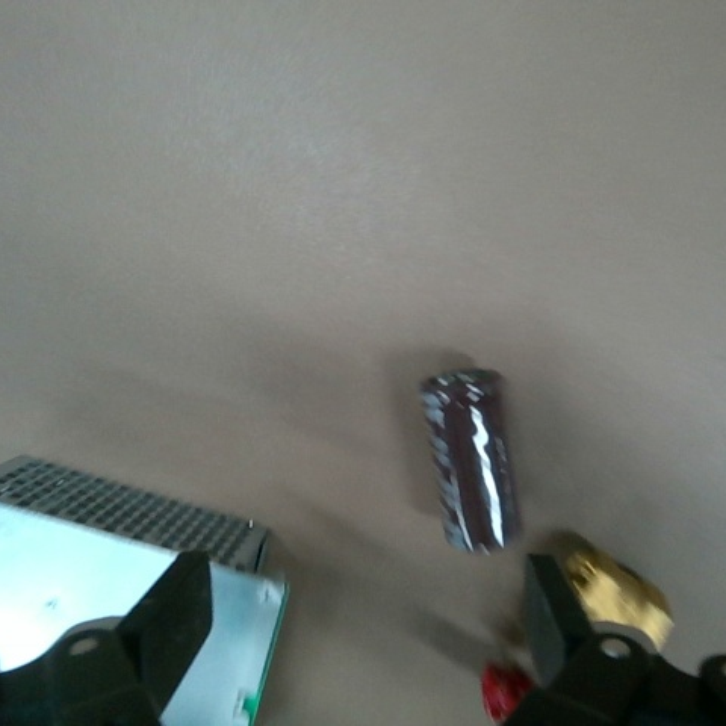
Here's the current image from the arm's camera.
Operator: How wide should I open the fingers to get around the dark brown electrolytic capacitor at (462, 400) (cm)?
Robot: Looks like 2.7 cm.
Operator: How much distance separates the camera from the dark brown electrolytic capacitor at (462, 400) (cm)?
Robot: It's 20.5 cm away.
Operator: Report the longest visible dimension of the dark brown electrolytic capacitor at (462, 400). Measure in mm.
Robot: Somewhere around 66 mm.
